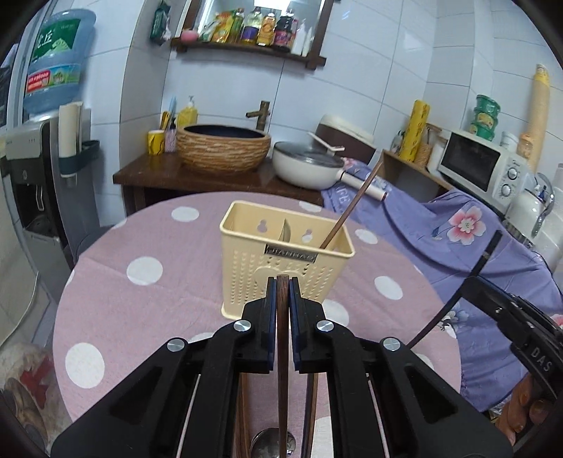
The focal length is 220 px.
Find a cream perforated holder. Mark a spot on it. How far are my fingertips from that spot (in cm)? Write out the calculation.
Where the fingertips would meet: pixel (281, 284), depth ≈ 13.1 cm
Cream perforated holder: pixel (264, 240), depth ≈ 21.0 cm
Forward = object depth - fingertip depth = 21.0 - 13.1 = 7.9 cm
Right of the fingertips ≈ -1.6 cm
Down from the fingertips ≈ -2.2 cm
Total distance = sqrt(forward^2 + right^2 + down^2) = sqrt(7.9^2 + (-1.6)^2 + (-2.2)^2) = 8.4 cm
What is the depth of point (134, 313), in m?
0.246
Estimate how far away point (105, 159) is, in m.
0.611
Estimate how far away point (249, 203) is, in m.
0.266
